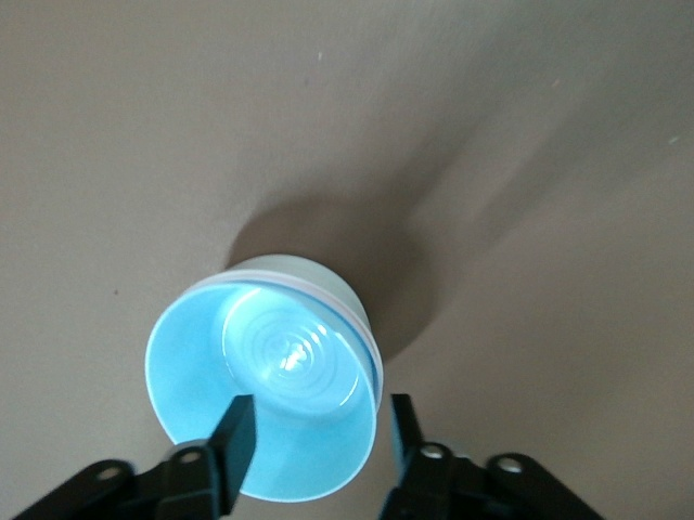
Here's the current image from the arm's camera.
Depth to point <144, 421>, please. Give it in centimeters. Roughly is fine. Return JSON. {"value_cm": 29}
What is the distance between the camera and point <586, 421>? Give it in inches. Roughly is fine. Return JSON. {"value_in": 10}
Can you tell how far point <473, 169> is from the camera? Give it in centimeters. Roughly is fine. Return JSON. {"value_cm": 21}
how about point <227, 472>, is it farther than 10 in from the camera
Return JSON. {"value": false}
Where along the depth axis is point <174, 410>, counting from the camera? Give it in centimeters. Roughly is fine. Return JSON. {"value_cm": 20}
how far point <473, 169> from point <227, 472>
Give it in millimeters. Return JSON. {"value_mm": 168}
